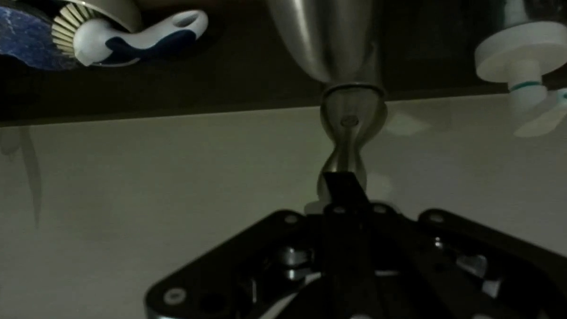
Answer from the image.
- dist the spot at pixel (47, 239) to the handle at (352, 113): 0.412 m
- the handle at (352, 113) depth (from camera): 0.241 m
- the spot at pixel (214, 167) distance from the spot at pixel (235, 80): 0.101 m
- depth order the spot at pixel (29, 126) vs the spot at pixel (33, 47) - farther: The spot at pixel (29, 126)
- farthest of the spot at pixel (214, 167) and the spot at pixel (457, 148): The spot at pixel (214, 167)
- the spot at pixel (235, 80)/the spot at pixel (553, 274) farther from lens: The spot at pixel (235, 80)
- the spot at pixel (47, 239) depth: 0.428 m
